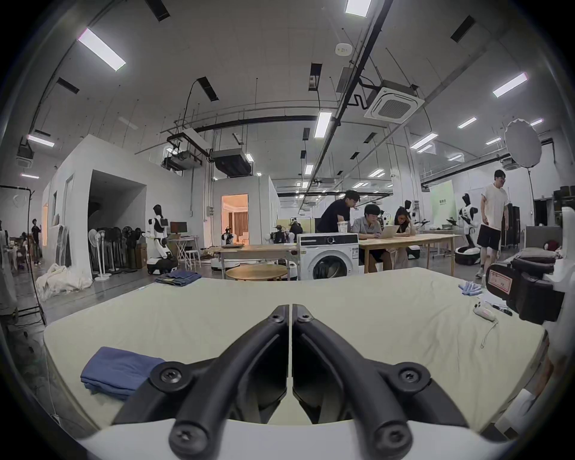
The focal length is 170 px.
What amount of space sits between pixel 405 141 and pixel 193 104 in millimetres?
8518

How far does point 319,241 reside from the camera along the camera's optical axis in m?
1.603

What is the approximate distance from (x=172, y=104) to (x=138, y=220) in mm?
4075

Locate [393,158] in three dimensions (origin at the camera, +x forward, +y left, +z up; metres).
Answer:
(5.995, -4.496, 3.067)

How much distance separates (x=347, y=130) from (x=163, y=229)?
7957 millimetres

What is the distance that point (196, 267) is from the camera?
409.2 centimetres

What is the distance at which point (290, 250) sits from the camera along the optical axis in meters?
1.714

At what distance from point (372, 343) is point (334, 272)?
1.282m

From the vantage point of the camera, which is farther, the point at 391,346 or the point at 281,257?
the point at 281,257

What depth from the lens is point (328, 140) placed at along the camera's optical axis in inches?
191.67

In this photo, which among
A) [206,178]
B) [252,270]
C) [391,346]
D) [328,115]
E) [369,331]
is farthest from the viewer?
[206,178]

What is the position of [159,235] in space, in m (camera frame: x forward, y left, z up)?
(3.128, 2.872, -0.118)

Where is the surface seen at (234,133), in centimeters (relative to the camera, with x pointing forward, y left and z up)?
(669.6, 239.2, 440.0)

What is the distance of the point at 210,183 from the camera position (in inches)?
246.29

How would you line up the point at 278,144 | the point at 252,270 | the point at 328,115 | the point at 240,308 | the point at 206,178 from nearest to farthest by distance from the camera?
the point at 240,308 < the point at 252,270 < the point at 328,115 < the point at 206,178 < the point at 278,144

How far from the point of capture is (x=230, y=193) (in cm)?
660.2

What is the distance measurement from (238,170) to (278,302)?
6.151m

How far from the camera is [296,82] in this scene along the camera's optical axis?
3.910m

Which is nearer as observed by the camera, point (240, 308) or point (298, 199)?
point (240, 308)

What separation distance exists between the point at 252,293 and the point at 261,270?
46.06 inches

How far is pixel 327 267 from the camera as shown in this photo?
1638 millimetres

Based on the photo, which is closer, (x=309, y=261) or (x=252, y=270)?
(x=309, y=261)

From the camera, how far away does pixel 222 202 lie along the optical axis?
260.16 inches
